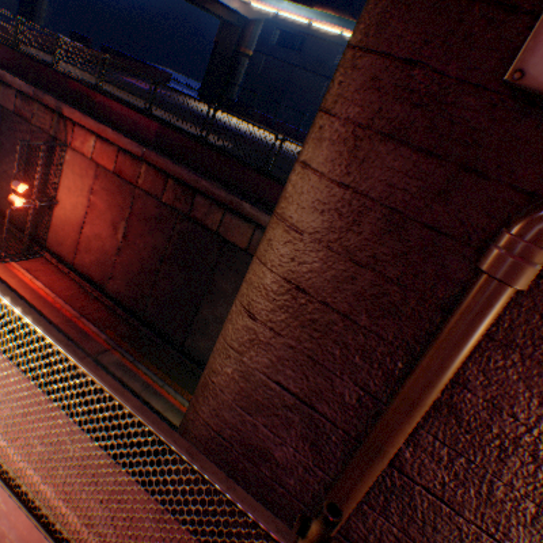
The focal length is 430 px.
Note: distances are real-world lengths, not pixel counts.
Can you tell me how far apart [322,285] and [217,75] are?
37011mm

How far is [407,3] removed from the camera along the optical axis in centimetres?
262

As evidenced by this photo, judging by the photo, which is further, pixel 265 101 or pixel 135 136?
pixel 265 101

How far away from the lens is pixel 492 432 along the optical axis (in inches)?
115

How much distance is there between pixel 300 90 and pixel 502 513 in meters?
46.3

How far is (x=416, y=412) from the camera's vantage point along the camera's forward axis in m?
2.76

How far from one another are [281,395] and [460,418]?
1.23m

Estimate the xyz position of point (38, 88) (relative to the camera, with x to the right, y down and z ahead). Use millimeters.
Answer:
(-9269, -7265, 15985)

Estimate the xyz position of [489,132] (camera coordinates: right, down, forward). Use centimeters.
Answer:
(119, -78, 260)

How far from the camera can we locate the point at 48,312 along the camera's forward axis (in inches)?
572

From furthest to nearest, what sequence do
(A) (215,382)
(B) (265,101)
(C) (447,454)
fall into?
(B) (265,101), (A) (215,382), (C) (447,454)

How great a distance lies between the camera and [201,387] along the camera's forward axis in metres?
3.93

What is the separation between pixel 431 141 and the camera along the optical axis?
2716 mm

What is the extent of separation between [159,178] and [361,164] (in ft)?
41.5

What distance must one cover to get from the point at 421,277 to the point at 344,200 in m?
0.69

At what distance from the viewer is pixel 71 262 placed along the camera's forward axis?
56.4 ft

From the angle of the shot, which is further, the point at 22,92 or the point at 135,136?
the point at 22,92

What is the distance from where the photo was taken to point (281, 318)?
11.0 ft

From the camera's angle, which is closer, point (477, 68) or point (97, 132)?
point (477, 68)

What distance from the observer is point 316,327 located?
3.26m

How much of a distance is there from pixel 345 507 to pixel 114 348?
1289 cm

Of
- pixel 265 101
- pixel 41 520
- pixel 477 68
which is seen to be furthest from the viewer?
pixel 265 101

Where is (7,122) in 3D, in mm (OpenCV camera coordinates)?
(-11346, -6389, 17117)
